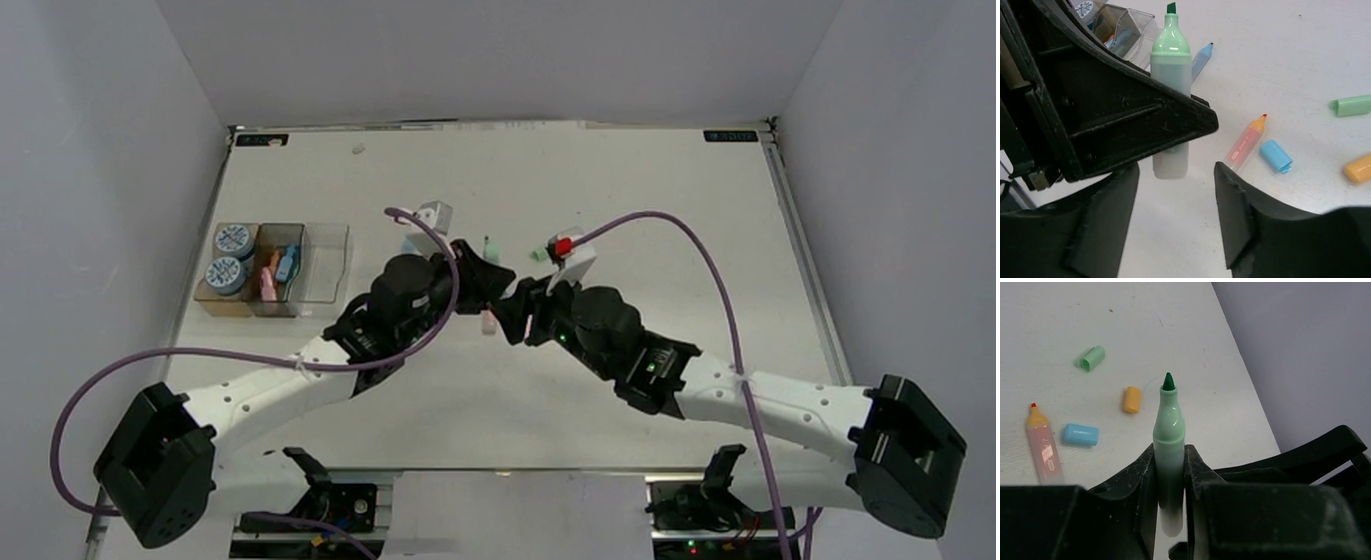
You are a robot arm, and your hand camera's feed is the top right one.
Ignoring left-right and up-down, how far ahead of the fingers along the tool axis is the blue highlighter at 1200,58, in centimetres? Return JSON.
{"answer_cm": 29.1}
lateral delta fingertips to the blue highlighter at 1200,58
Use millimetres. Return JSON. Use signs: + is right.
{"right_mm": 30}
